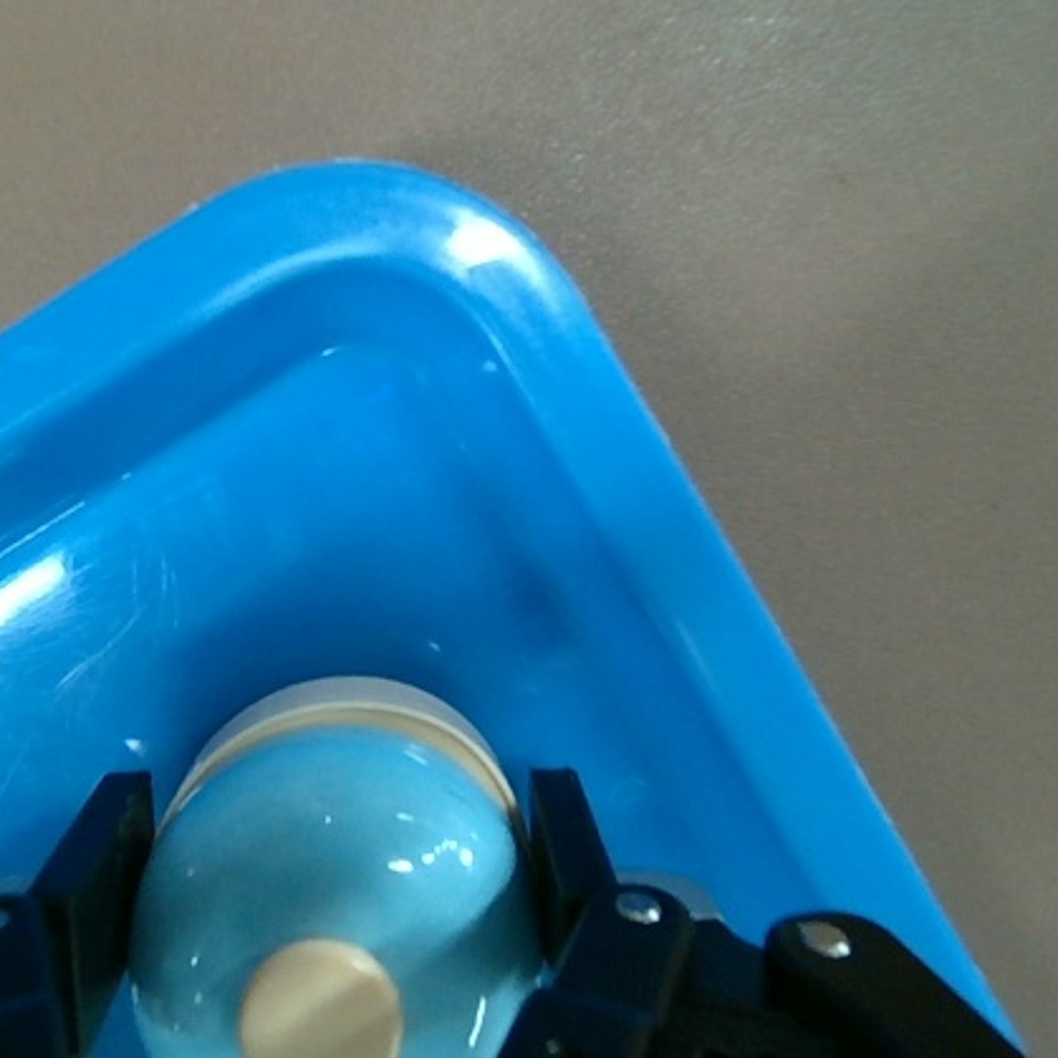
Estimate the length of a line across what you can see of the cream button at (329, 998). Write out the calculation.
Real size ≈ 1.8 cm
Edge pixels: (246, 998), (400, 998)
Size in the image = 400 - 246 = 154 px
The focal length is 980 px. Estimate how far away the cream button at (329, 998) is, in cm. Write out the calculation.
Depth = focal length · real size / size in the image = 980 · 1.8 / 154 = 11.5 cm
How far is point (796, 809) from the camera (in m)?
0.14
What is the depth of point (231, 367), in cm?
14.8
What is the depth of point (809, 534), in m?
0.17
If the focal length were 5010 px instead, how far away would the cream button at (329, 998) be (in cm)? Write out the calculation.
Depth = focal length · real size / size in the image = 5010 · 1.8 / 154 = 58.6 cm
